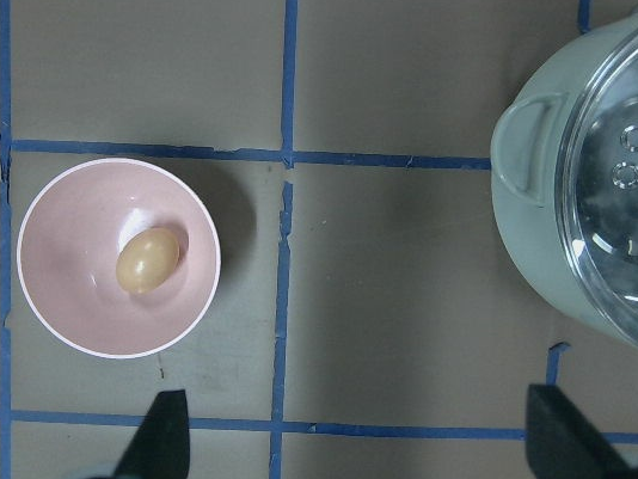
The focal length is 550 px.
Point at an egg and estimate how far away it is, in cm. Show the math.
Location: (148, 257)
Edge pixels: (121, 286), (173, 234)
Apparent span = sqrt((173 - 121)**2 + (286 - 234)**2) = 74 px
Physical span ~ 5.7 cm
Depth = focal length * physical span / apparent span = 550 * 5.7 / 74 = 42.4 cm
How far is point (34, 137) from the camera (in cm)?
46.7
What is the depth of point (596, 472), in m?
0.11
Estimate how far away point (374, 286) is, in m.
0.48
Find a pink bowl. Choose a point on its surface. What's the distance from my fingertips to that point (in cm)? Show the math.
Where the fingertips would meet: pixel (352, 403), depth ~ 16.0 cm
Pink bowl: pixel (77, 227), depth ~ 45.3 cm
Forward = object depth - fingertip depth = 45.3 - 16.0 = 29.3 cm
Right of the fingertips ~ -20.5 cm
Down from the fingertips ~ -3.8 cm
Distance = sqrt(forward**2 + right**2 + down**2) = sqrt(29.3**2 + (-20.5)**2 + (-3.8)**2) = 36.0 cm
